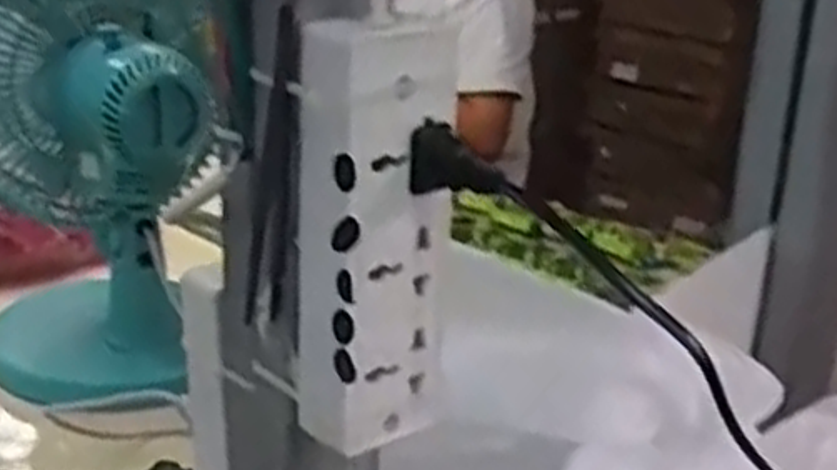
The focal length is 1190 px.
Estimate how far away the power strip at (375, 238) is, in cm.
45.2
